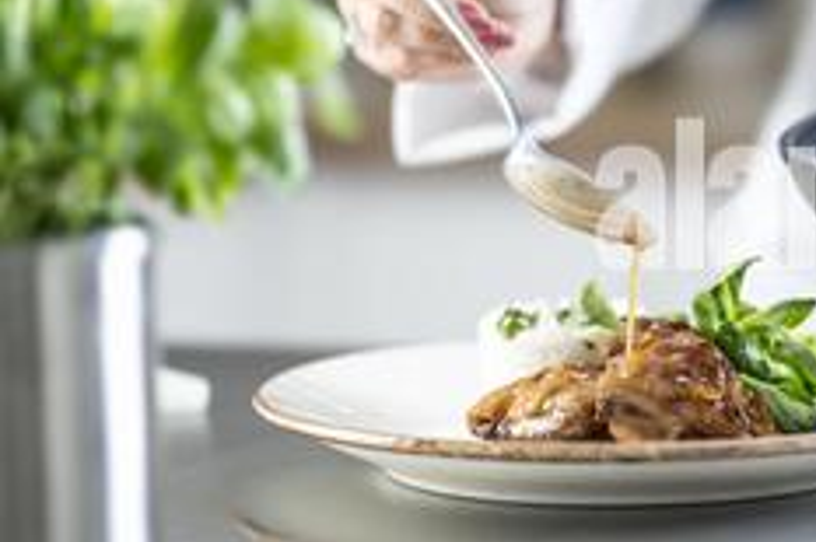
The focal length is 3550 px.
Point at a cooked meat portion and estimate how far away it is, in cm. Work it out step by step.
Position in the image: (632, 396)
Edge pixels: (471, 410), (747, 386)
Apparent size = sqrt((747 - 471)**2 + (410 - 386)**2) = 277 px
True size ~ 10.5 cm
Distance from the camera = focal length * true size / apparent size = 3550 * 10.5 / 277 = 134.6 cm
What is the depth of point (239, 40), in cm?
107.9
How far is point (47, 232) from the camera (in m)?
1.12
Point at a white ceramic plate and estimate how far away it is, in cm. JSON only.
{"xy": [457, 463], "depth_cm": 129.7}
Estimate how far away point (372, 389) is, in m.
1.43
